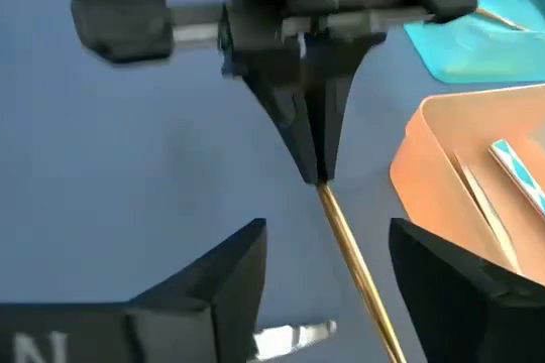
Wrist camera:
Prompt: What's the spacing between the jaw tips and the gold handle at (328, 202)?
Response: 6.2cm

Prompt: For alignment with the knife at (279, 341), would you move the gripper left or right?
Response: left

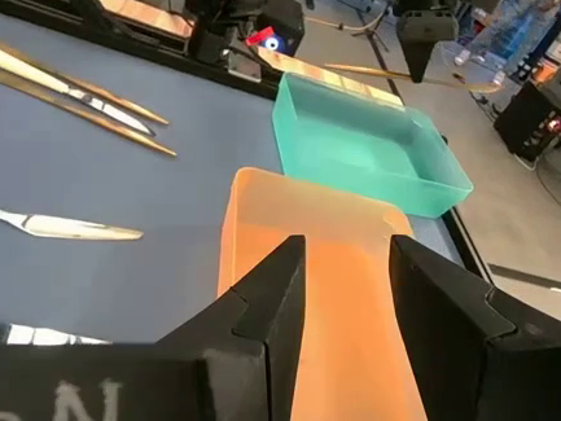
Prompt: What's the spacing between the jaw tips and the orange bin at (355, 380)?
Response: 28.1cm

